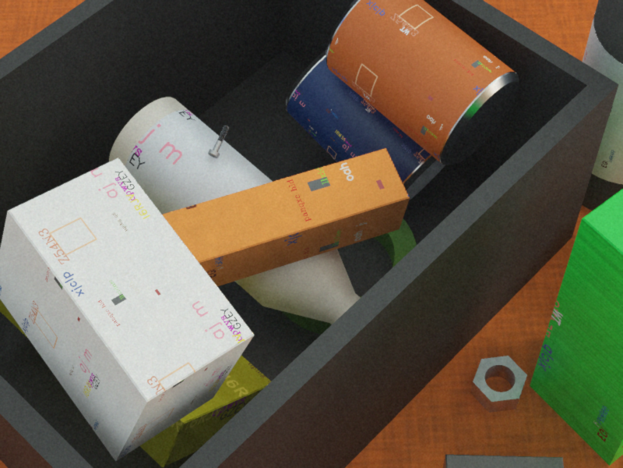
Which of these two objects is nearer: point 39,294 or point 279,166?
point 39,294

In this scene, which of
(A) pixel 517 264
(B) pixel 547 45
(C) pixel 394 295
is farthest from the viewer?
(A) pixel 517 264

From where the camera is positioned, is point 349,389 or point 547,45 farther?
point 547,45

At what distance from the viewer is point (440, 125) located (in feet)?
2.324

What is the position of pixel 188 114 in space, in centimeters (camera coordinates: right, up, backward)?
(-8.5, 8.3, -79.0)

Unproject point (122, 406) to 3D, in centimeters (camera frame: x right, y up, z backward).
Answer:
(-9.4, -8.6, -57.1)

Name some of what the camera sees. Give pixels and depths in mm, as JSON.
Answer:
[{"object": "box", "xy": [293, 218], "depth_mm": 695}, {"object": "bolt", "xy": [218, 143], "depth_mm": 760}]

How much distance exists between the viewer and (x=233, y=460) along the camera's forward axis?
584 mm

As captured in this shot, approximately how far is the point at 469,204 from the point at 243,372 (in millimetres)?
193

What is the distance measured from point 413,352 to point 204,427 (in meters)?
0.138

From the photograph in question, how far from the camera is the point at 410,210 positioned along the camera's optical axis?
2.824 ft

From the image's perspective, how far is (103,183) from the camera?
59.6 cm

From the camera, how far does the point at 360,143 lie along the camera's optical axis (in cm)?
78.8

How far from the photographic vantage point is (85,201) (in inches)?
23.11

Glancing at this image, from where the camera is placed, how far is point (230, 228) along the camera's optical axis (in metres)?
0.688

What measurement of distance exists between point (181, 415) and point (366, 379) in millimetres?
114

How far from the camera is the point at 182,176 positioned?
0.759 metres

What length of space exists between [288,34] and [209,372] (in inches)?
16.50
